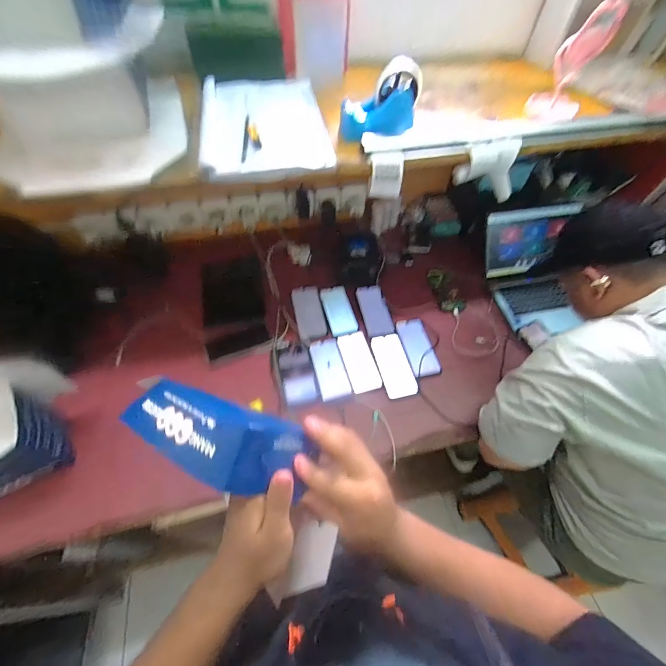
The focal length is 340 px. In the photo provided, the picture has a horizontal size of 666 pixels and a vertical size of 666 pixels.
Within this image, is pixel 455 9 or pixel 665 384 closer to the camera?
pixel 665 384

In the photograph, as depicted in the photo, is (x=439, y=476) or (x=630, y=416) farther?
(x=439, y=476)

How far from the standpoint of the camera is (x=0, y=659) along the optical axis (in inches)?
37.06

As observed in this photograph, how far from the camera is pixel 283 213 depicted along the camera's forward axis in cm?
103.9

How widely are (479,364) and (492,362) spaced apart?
3.4 centimetres

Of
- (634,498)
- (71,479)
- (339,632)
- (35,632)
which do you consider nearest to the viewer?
(339,632)

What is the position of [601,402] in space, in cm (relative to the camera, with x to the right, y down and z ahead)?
(45.7, 11.8, 56.2)

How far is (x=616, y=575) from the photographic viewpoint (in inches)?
26.43

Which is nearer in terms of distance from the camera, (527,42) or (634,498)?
(634,498)

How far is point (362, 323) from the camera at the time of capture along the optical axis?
3.000 ft

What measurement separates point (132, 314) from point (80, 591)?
929 mm

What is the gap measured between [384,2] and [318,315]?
88.5 cm

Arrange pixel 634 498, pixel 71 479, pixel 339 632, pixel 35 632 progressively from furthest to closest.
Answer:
pixel 35 632 > pixel 71 479 > pixel 634 498 > pixel 339 632

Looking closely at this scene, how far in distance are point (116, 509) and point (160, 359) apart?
33.5cm

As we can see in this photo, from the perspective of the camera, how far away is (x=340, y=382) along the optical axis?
0.81 meters

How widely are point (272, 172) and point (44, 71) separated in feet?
1.22

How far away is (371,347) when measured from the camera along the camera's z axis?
0.87 m

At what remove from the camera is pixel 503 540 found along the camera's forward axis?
1.18m

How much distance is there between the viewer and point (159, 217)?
1.00 meters

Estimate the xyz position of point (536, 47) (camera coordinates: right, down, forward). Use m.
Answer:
(0.534, -0.749, 0.851)

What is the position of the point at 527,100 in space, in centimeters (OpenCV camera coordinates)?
(42.9, -51.2, 71.8)

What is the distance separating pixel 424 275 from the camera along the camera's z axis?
102.9 cm

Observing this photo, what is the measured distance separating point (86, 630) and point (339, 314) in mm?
1275
